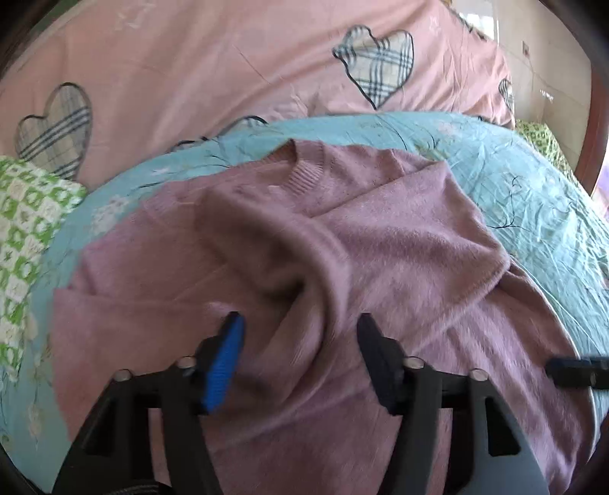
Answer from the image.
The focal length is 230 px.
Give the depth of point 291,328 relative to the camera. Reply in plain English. The distance between the lens and point 291,328 is 0.129 m.
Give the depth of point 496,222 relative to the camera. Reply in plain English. The distance between the lens and point 496,222 is 0.225 m.
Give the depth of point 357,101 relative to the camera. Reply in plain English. The distance between the lens and point 357,101 is 0.371 m.
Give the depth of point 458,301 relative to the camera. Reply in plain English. The distance between the lens and point 458,301 is 0.147 m.
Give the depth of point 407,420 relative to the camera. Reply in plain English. The distance between the lens and point 407,420 is 0.049 m.
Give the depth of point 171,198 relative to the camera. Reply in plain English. The distance between the lens and point 171,198 is 0.222 m.
